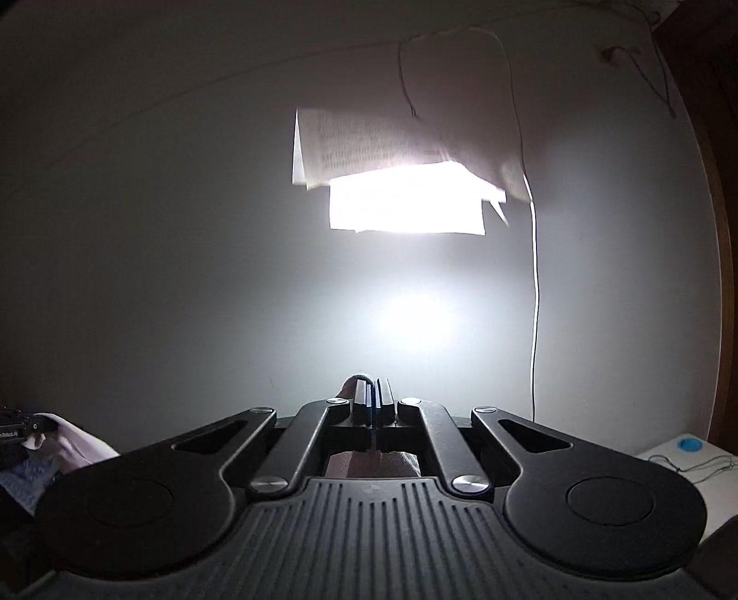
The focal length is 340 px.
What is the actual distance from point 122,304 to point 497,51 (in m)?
1.297

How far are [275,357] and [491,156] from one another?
0.666 meters

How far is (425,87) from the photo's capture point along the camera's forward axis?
696 mm

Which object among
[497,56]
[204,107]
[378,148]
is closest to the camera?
[378,148]

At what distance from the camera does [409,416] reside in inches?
3.66

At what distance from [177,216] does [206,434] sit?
93.1 cm

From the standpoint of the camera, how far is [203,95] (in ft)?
2.492

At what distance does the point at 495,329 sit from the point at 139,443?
1.165m

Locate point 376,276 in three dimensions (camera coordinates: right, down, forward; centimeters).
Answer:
(0.9, -3.8, 78.3)

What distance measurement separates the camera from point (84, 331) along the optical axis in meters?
0.884

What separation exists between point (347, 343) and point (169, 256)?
558 millimetres

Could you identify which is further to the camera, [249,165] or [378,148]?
[249,165]

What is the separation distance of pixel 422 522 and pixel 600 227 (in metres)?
0.895

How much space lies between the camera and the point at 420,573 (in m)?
0.035

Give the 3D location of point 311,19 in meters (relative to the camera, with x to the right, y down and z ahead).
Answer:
(-0.168, -0.756, 0.703)

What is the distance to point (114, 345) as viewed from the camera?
2.847 feet

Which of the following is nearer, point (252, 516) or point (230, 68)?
point (252, 516)

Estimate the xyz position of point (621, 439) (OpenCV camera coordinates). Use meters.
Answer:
(0.712, 0.419, 0.715)

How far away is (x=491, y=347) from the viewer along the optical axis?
764mm

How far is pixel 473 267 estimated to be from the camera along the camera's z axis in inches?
29.90

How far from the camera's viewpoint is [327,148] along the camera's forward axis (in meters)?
0.478

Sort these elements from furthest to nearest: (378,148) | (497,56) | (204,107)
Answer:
1. (204,107)
2. (497,56)
3. (378,148)
